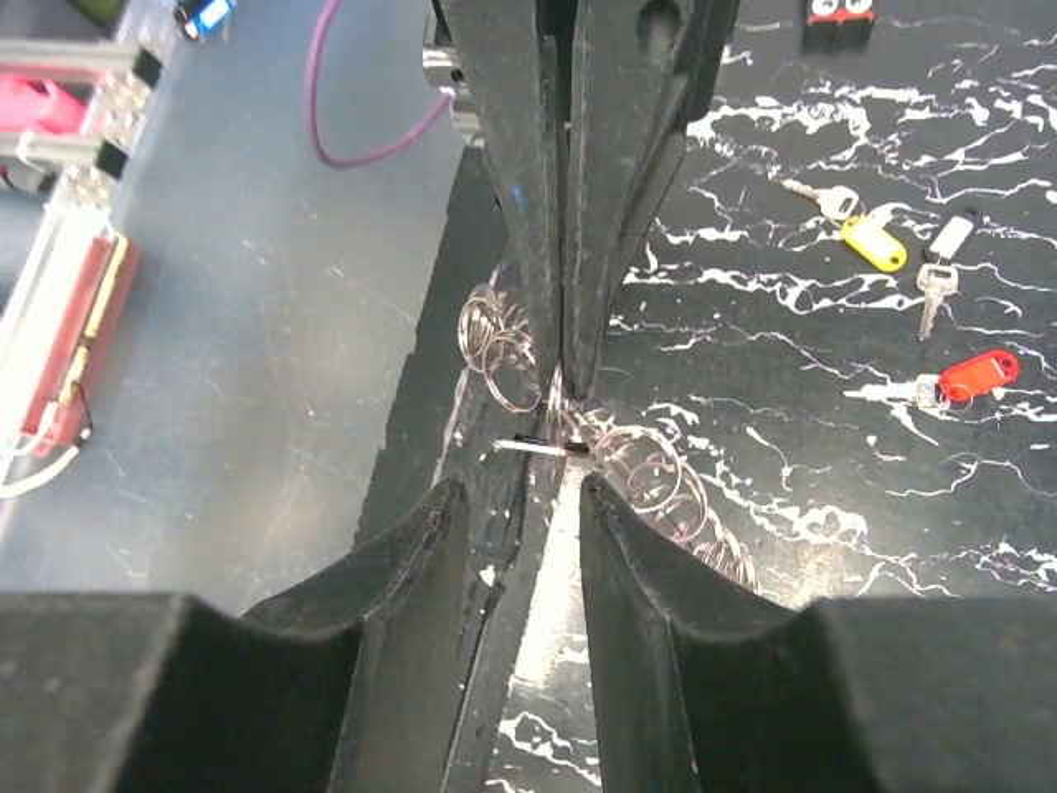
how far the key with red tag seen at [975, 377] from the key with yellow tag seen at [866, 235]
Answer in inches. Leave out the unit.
4.7
